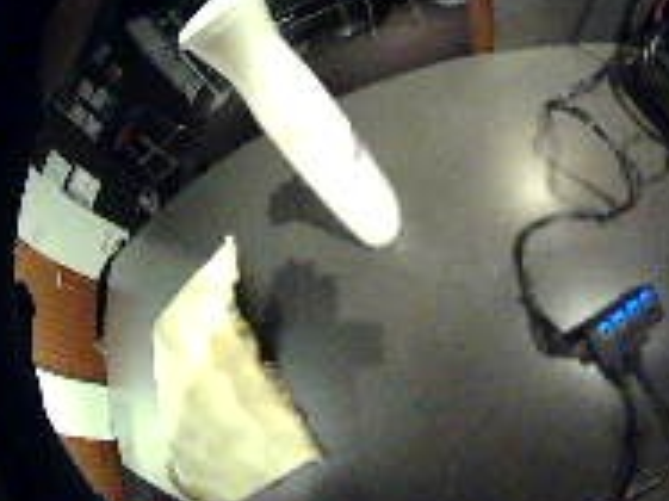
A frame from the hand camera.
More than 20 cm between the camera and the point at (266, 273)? yes
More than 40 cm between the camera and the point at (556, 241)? no
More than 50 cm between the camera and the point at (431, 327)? no
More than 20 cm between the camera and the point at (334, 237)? yes
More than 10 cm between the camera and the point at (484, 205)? yes
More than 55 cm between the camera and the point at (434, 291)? no
